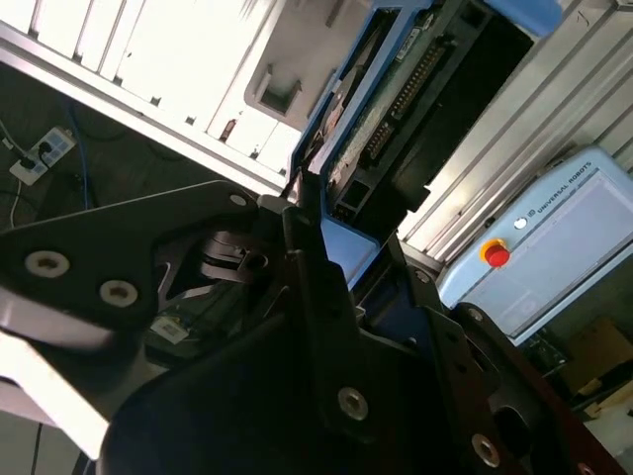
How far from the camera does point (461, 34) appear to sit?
0.107 m

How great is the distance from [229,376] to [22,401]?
1.65 inches

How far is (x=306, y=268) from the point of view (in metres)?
0.094

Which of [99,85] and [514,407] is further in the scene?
[99,85]

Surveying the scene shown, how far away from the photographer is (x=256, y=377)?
0.070 metres

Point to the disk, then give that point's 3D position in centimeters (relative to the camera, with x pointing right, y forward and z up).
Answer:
[397, 99], at (2.5, 11.8, 4.1)

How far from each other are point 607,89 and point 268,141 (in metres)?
0.406

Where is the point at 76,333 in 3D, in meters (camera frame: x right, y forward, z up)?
(-0.039, 0.064, -0.016)

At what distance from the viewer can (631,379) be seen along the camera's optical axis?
1.810 meters

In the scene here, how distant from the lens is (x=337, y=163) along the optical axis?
14.7 cm

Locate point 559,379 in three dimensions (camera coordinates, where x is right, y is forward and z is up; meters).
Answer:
(1.256, 1.992, -0.745)

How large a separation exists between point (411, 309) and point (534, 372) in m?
0.037

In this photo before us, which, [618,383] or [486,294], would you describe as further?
[618,383]

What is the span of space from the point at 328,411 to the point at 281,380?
0.039 feet

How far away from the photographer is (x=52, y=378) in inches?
2.49

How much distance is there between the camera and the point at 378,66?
140 millimetres

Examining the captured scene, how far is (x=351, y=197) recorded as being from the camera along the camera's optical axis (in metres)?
0.128

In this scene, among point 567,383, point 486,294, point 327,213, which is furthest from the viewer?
point 567,383
